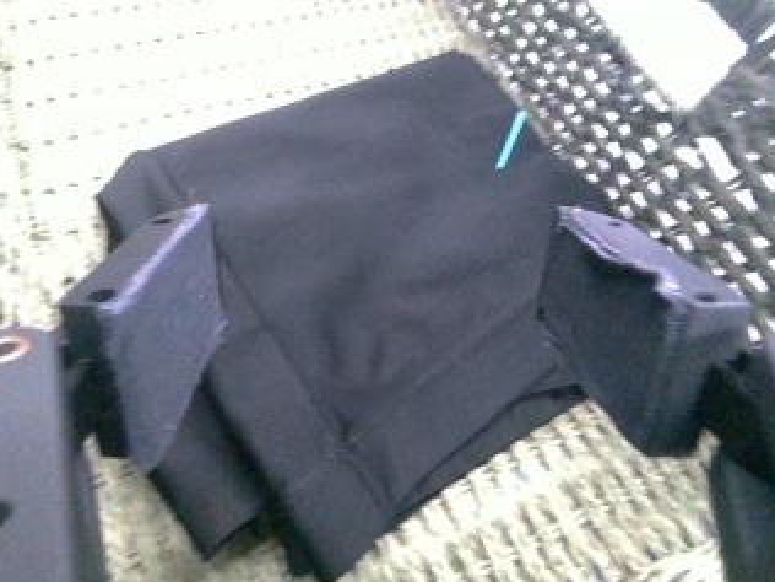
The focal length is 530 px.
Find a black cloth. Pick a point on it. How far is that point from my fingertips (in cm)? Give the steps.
Where the fingertips would meet: at (367, 271), depth ≈ 10.8 cm
Black cloth: at (383, 374), depth ≈ 18.3 cm
Ahead = object depth - fingertip depth = 18.3 - 10.8 = 7.5 cm
Right of the fingertips ≈ 0.9 cm
Down from the fingertips ≈ 3.2 cm
Total distance = √(ahead² + right² + down²) = √(7.5² + 0.9² + 3.2²) = 8.2 cm
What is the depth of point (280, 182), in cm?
21.0
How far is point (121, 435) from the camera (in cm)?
8.1
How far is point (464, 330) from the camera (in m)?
0.201
